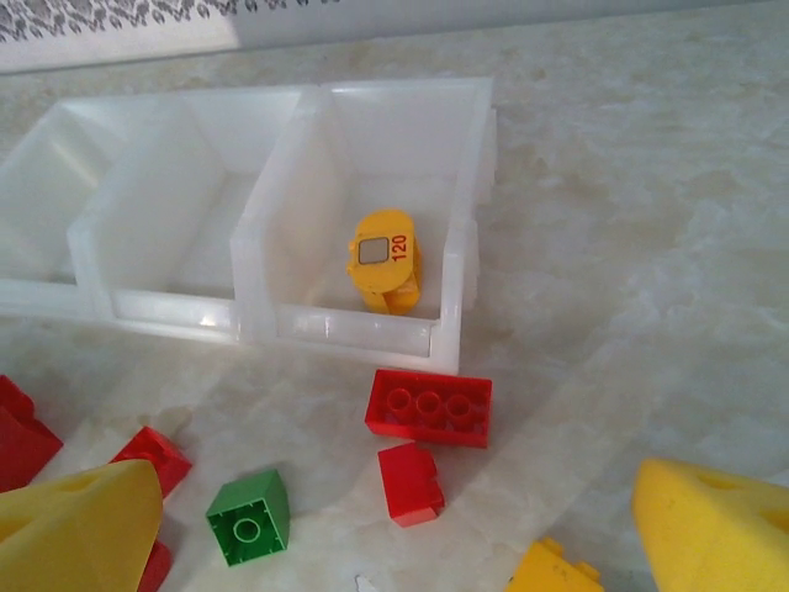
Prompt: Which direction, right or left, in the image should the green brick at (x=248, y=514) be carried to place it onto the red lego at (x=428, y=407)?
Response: Right.

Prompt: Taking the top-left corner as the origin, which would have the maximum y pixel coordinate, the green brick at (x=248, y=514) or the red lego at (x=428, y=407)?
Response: The green brick.

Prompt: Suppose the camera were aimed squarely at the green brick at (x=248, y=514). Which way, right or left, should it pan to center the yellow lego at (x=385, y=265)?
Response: Right.

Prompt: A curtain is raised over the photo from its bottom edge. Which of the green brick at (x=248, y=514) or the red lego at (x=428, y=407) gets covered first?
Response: The green brick.

